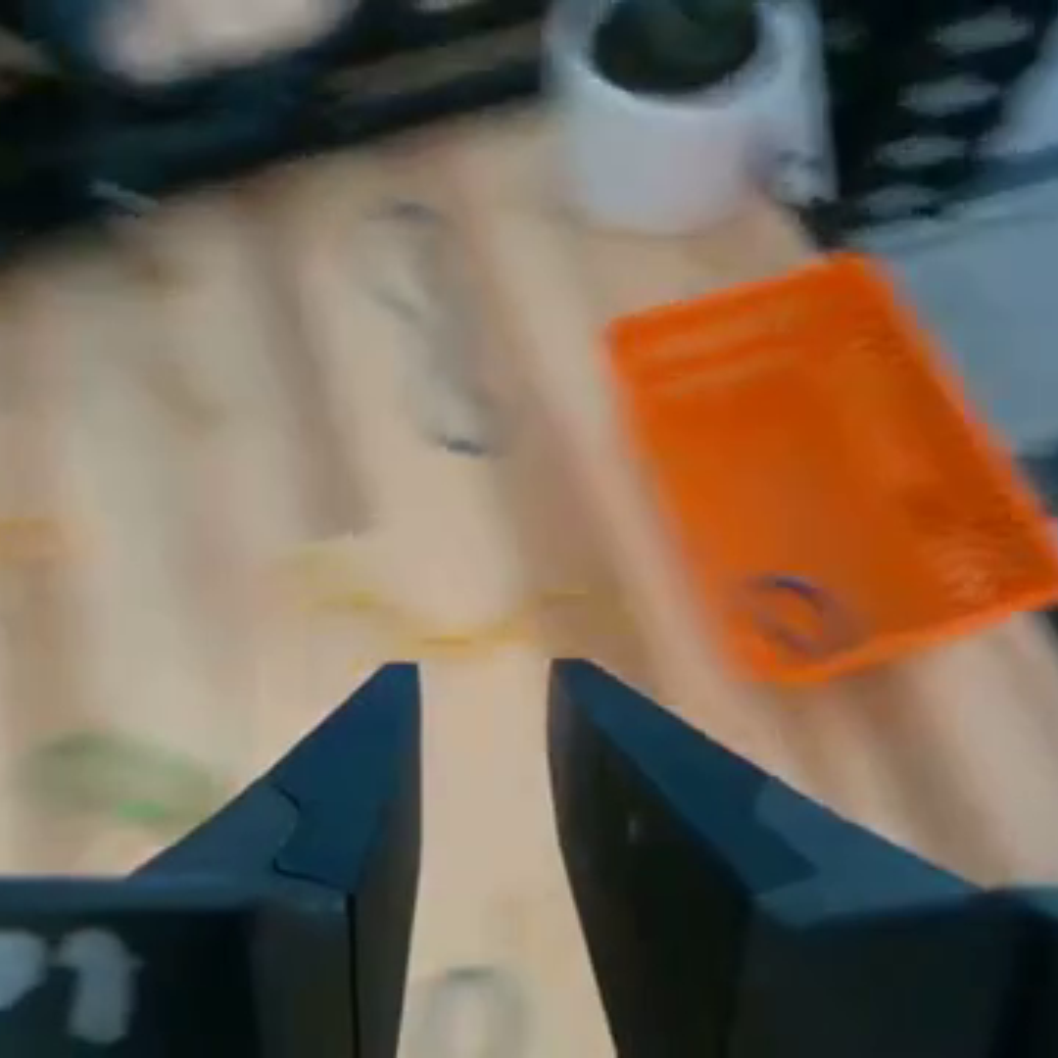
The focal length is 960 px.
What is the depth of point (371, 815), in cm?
6.9
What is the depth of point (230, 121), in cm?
47.4
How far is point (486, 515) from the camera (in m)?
0.392
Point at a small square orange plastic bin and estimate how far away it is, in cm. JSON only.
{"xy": [865, 533], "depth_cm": 37.1}
